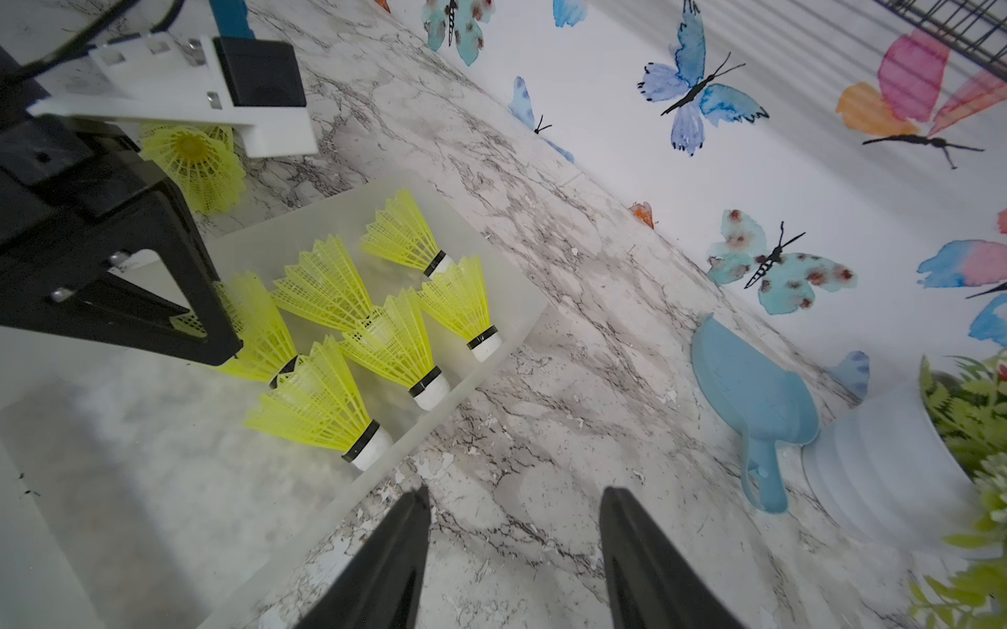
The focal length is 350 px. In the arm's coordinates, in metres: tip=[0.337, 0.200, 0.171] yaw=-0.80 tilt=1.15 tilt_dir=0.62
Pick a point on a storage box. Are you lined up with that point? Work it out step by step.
Storage box: pixel (429, 423)
Going straight down, the gripper lands at: (425, 563)
Gap right in the image ≈ -0.011 m
Gap up in the image ≈ 0.073 m
Image right, in the arm's axes = (cos(yaw), sin(yaw)) = (cos(-0.80), sin(-0.80)) = (0.697, -0.717)
Image up, in the arm's axes = (-sin(yaw), cos(yaw)) = (0.717, 0.697)
Move = gap right × image right + gap up × image up = -0.011 × (0.697, -0.717) + 0.073 × (0.717, 0.697) = (0.045, 0.059) m
Target = tip + move = (0.337, 0.200) + (0.045, 0.059) = (0.382, 0.259) m
Length of the move = √(0.045² + 0.059²) = 0.074 m
Lined up (within 0.02 m)? 0.074 ≥ 0.02, so no
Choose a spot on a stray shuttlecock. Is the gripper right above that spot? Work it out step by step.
Stray shuttlecock: pixel (191, 158)
Going straight down, the gripper lands at: (425, 563)
Gap right in the image ≈ -0.221 m
Gap up in the image ≈ 0.234 m
Image right, in the arm's axes = (cos(yaw), sin(yaw)) = (cos(-0.80), sin(-0.80)) = (0.697, -0.717)
Image up, in the arm's axes = (-sin(yaw), cos(yaw)) = (0.717, 0.697)
Move = gap right × image right + gap up × image up = -0.221 × (0.697, -0.717) + 0.234 × (0.717, 0.697) = (0.014, 0.322) m
Target = tip + move = (0.337, 0.200) + (0.014, 0.322) = (0.351, 0.522) m
Length of the move = √(0.014² + 0.322²) = 0.322 m
Lined up (within 0.02 m)? 0.322 ≥ 0.02, so no
